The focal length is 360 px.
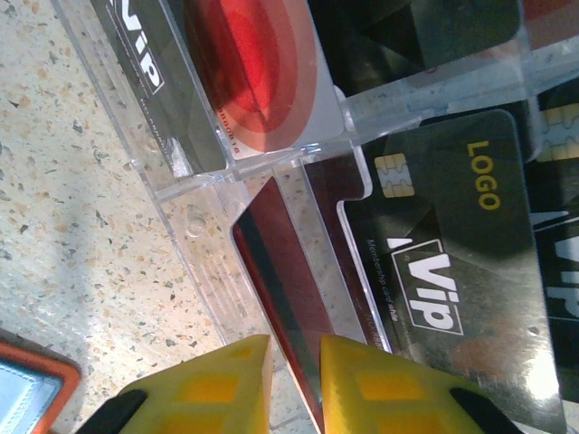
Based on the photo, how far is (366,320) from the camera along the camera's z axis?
116mm

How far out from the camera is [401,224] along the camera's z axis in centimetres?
9.1

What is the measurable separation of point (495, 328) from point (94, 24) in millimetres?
157

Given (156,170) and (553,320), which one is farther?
(156,170)

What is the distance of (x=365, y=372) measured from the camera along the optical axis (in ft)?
0.232

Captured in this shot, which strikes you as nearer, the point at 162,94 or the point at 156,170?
the point at 162,94

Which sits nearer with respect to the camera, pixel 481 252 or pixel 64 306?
pixel 481 252

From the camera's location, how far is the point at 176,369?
72mm

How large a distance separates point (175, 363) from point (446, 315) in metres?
0.116

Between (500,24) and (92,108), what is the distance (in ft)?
0.416

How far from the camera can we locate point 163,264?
0.475ft

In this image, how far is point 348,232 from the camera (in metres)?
0.102

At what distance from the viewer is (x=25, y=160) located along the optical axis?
4.90 inches

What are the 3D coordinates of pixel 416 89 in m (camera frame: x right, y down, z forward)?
(0.027, -0.029, 0.077)

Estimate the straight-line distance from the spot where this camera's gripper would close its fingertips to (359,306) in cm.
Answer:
3.1

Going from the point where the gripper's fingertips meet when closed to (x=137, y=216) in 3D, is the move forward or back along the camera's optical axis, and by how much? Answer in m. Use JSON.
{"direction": "forward", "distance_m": 0.045}

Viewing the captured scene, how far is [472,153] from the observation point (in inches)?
2.88

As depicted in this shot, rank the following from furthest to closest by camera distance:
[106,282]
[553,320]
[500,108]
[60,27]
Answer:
1. [106,282]
2. [60,27]
3. [553,320]
4. [500,108]

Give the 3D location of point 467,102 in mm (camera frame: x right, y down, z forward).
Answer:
(36, -24, 71)

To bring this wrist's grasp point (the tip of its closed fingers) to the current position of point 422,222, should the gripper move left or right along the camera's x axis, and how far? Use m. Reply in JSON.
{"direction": "right", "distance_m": 0.031}

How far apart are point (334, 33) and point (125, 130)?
0.087 metres

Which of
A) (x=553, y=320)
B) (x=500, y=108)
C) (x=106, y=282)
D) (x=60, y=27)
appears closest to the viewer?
(x=500, y=108)

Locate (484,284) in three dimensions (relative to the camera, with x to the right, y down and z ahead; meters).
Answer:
(0.047, 0.016, 0.086)

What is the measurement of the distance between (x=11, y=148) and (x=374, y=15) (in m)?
0.126

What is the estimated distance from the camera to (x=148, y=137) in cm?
13.4

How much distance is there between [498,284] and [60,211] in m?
0.144

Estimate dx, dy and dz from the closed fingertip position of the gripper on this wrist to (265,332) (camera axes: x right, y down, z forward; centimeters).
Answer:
(-1.3, 1.7, 7.0)
